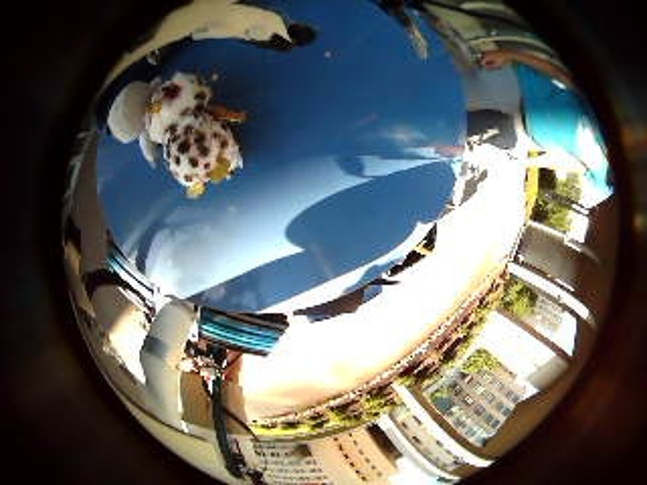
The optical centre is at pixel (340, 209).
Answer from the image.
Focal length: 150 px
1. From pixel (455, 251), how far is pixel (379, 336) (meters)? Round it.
1.9 m
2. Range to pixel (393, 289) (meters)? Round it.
1.7 m
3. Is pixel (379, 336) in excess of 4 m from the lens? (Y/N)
N
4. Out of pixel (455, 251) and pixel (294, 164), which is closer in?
Pixel (294, 164)
